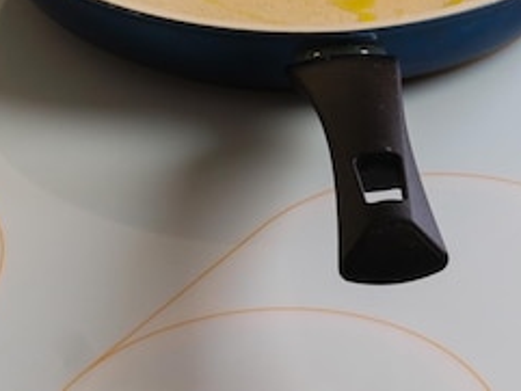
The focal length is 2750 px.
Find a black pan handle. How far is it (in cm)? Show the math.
Position in the image: (372, 167)
Edges: (340, 48), (403, 279)
Apparent size = sqrt((403 - 340)^2 + (279 - 48)^2) = 239 px
Actual size ≈ 8.3 cm
Distance = focal length * actual size / apparent size = 2750 * 8.3 / 239 = 95.5 cm
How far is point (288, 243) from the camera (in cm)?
99.5
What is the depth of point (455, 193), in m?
1.022
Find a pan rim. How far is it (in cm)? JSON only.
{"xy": [301, 29], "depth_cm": 101.8}
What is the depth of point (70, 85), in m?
1.078
